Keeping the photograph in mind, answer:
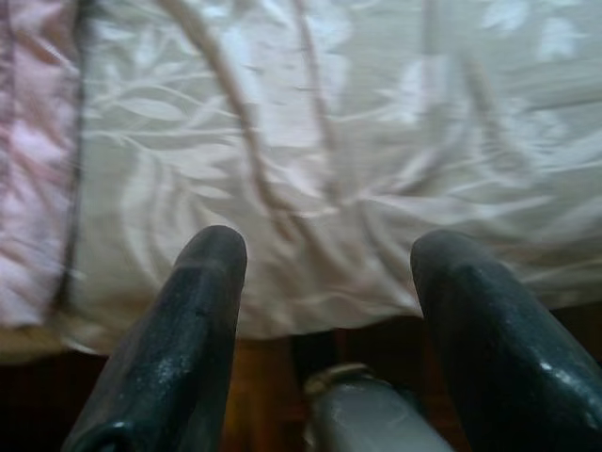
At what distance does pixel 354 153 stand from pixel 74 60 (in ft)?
0.672

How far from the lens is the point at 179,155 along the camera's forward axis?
0.860 feet

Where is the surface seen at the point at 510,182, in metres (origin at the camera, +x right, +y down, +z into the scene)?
(0.140, -0.028, 0.255)

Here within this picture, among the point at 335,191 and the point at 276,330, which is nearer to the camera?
the point at 335,191

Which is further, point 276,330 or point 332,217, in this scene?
point 276,330

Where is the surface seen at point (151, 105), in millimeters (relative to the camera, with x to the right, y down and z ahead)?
(-106, -83, 267)

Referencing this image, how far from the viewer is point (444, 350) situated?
8.4 centimetres

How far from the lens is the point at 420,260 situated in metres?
0.097

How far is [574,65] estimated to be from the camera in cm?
26.0

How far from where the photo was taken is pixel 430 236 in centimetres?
9.9

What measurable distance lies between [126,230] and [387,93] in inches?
8.03

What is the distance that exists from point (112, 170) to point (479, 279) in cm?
25.9

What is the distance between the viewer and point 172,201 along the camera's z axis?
10.32 inches

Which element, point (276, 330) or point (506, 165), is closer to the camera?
point (506, 165)

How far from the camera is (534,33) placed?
264mm

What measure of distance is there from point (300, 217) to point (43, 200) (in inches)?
6.75

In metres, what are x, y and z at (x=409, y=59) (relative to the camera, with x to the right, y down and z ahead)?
(0.075, -0.115, 0.265)

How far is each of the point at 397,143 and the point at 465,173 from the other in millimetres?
50

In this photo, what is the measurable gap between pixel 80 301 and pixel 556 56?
387 mm

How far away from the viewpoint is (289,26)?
0.893 ft

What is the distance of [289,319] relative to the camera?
290 millimetres
